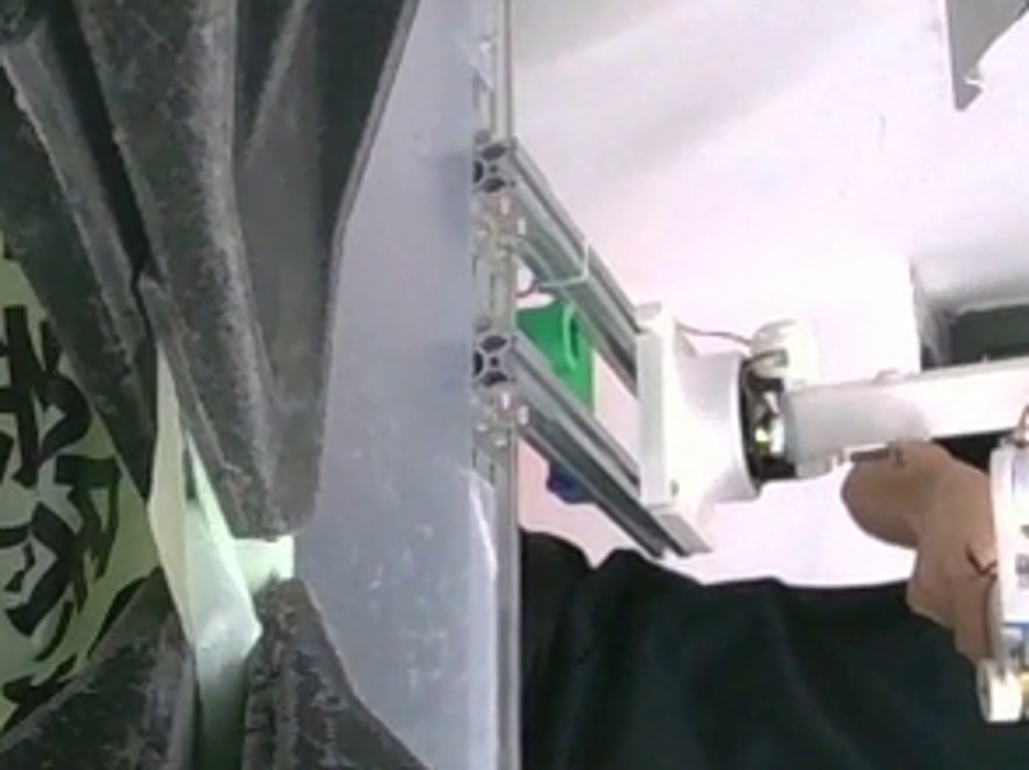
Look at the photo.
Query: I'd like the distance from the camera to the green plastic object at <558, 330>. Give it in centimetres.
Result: Looking through the camera, the green plastic object at <558, 330> is about 93.2 cm away.
